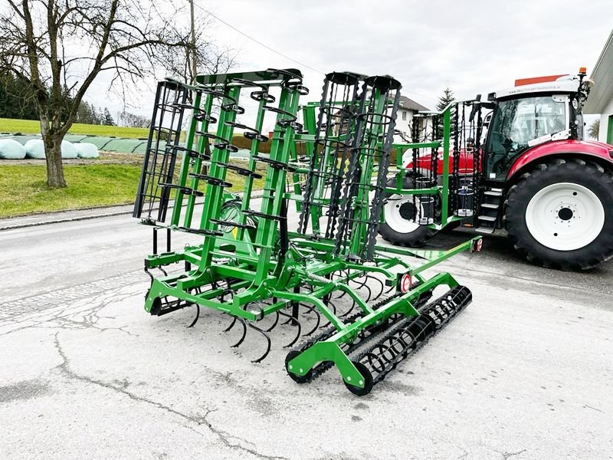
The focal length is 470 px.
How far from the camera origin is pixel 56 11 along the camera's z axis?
13477 millimetres

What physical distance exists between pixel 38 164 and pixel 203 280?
1705cm

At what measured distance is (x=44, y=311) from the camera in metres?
4.67

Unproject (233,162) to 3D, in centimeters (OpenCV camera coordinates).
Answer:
(-380, -352, 2455)

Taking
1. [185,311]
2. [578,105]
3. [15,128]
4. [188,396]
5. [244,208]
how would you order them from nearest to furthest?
[188,396], [244,208], [185,311], [578,105], [15,128]

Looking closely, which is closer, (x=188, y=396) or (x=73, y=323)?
(x=188, y=396)

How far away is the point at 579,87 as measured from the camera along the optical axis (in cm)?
664

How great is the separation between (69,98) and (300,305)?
43.0 ft

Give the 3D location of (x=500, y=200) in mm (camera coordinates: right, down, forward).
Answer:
(3004, -456, 7305)

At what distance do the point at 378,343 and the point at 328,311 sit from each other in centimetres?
44

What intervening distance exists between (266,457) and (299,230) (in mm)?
2120

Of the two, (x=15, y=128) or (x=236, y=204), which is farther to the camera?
(x=15, y=128)

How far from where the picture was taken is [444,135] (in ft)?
20.5

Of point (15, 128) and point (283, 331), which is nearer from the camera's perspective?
point (283, 331)

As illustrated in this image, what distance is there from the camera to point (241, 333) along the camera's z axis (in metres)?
4.16

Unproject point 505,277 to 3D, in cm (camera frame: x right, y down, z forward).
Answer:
(267, 63, 635)

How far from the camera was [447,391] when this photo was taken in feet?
10.4

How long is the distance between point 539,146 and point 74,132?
39907 mm

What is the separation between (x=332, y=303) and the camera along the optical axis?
16.8 ft

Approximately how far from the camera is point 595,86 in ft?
54.0

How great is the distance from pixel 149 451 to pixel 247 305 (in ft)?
6.69

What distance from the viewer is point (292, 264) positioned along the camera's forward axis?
4.08 metres

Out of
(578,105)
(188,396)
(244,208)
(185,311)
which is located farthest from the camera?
(578,105)
